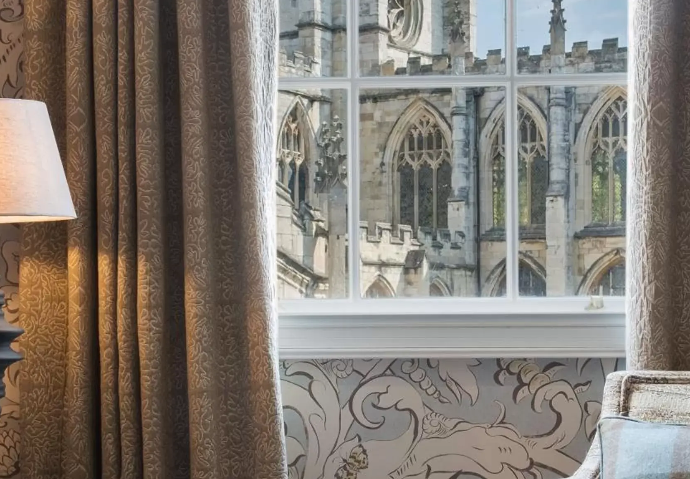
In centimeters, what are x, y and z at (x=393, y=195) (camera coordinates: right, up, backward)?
(12, 11, -290)

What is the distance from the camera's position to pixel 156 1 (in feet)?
8.52

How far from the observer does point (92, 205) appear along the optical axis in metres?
2.64

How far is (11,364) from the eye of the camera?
262cm

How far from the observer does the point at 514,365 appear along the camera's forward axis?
8.93ft

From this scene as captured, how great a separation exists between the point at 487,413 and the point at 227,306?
656 millimetres

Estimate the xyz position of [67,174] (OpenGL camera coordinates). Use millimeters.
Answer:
(-617, 145, -2627)

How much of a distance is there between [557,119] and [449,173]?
0.29m

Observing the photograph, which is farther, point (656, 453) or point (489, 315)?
point (489, 315)

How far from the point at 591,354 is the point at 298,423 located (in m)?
0.70

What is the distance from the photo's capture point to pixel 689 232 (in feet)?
8.37

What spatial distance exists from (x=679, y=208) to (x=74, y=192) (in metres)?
1.34

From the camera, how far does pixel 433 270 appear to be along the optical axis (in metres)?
2.89

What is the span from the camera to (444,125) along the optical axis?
290 cm

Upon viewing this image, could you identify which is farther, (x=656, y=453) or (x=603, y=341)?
(x=603, y=341)

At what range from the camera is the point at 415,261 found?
290 centimetres

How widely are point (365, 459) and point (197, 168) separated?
792mm

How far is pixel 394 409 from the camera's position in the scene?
2.74m

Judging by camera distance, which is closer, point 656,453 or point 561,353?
point 656,453

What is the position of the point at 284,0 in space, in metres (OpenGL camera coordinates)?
(-0.15, 0.59, -2.94)

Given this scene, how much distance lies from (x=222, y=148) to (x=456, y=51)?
67 centimetres
